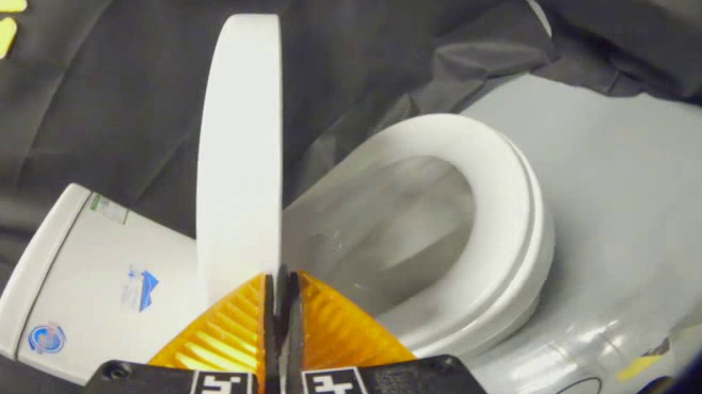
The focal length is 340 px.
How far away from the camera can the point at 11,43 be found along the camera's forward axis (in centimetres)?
46.4

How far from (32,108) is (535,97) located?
4.611 feet

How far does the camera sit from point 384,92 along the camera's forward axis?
0.98 metres

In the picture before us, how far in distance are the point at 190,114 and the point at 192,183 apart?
0.28 metres

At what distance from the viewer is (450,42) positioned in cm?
90.0

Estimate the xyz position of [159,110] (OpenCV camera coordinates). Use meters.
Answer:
(-0.514, -0.259, 0.796)

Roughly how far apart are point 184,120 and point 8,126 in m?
0.60

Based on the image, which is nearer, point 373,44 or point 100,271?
point 100,271

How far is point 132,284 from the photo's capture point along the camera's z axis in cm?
40.9

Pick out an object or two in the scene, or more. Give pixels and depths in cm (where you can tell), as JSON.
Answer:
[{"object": "tank", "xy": [93, 284], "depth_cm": 35.2}, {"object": "seat", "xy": [485, 220]}, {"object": "bowl", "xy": [384, 230]}]

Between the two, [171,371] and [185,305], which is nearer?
[171,371]

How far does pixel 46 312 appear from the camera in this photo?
0.865 ft

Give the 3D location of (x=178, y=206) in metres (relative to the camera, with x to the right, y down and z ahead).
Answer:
(-0.564, 0.051, 1.043)

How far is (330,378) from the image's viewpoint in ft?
0.26

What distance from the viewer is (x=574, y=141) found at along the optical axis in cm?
62.8

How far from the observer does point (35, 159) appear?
0.73 metres

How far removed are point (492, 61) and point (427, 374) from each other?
3.325 feet

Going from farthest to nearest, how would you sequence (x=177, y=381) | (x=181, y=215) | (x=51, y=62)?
(x=181, y=215) → (x=51, y=62) → (x=177, y=381)
